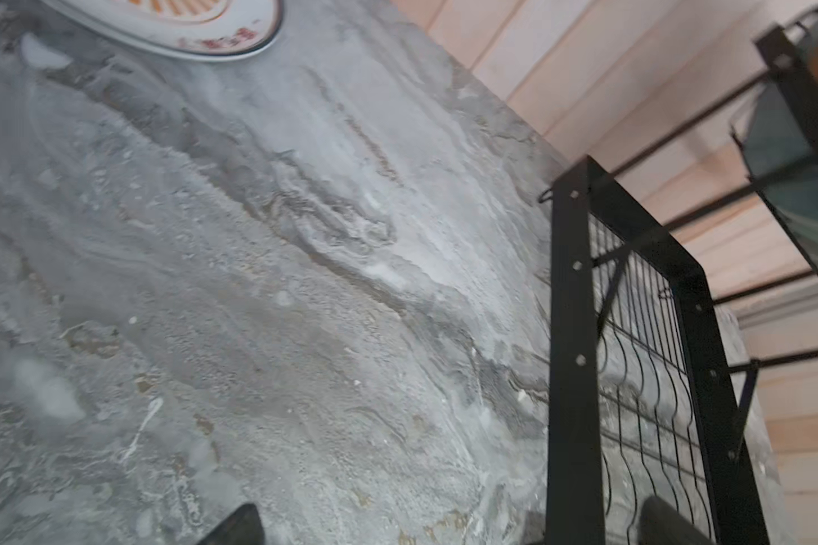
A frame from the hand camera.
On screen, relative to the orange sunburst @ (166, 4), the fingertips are lower.
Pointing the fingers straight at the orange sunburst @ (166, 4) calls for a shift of 19.2 centimeters left and 14.5 centimeters up.
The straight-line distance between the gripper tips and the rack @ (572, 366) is 24.8 centimeters.
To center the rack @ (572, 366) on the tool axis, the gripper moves 10.7 centimeters right and 9.8 centimeters down.
